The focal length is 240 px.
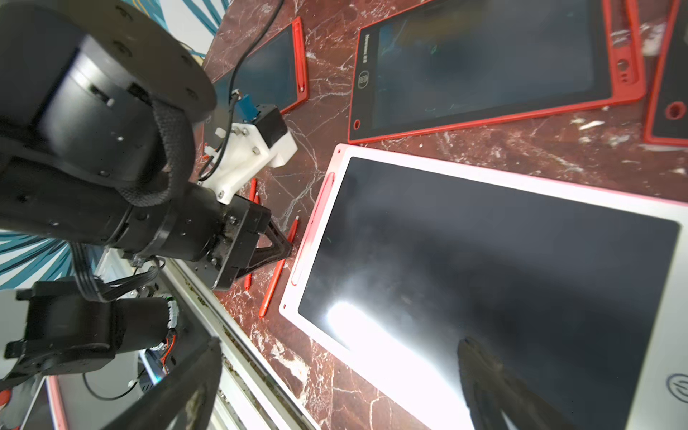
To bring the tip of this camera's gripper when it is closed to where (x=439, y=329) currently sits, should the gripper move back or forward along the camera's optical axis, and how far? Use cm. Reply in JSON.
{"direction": "forward", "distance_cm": 9.3}

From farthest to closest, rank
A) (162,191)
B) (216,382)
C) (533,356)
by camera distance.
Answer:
(533,356) > (162,191) > (216,382)

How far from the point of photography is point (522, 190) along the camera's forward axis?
18.2 centimetres

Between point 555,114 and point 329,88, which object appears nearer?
point 555,114

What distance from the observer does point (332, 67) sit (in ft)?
1.025

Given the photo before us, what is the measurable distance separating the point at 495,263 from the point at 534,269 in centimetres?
2.3

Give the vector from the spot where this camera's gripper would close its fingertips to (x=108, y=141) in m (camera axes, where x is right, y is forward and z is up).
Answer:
(-0.097, 0.006, 0.078)

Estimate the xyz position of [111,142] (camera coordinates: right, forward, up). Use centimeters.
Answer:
(-9.5, 10.2, 2.7)

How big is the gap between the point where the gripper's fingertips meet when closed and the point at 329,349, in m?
0.153

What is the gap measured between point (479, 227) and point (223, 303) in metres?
0.310

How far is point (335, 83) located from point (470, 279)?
25.4cm

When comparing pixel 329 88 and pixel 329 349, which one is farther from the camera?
pixel 329 88

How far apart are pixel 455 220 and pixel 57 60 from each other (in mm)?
233

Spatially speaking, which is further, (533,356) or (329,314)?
(329,314)

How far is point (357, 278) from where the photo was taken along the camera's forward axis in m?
0.230

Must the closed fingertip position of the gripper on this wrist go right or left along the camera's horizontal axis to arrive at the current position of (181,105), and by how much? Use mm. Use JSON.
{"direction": "left", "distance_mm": 68}

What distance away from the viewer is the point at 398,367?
7.77 inches

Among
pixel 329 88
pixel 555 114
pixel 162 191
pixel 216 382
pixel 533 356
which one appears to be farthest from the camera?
pixel 329 88

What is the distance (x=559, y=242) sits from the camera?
0.165 meters

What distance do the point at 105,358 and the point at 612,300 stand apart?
453 millimetres

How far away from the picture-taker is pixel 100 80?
89 millimetres

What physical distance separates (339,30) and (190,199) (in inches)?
11.06

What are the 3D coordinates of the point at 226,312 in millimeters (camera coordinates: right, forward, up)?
(-145, 315, -123)

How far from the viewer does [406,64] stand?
0.255 meters

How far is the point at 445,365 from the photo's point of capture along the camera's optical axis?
182mm

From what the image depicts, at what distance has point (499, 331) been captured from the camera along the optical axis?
0.170m

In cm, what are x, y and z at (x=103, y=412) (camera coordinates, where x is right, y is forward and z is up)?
(-37.6, 38.7, -30.2)
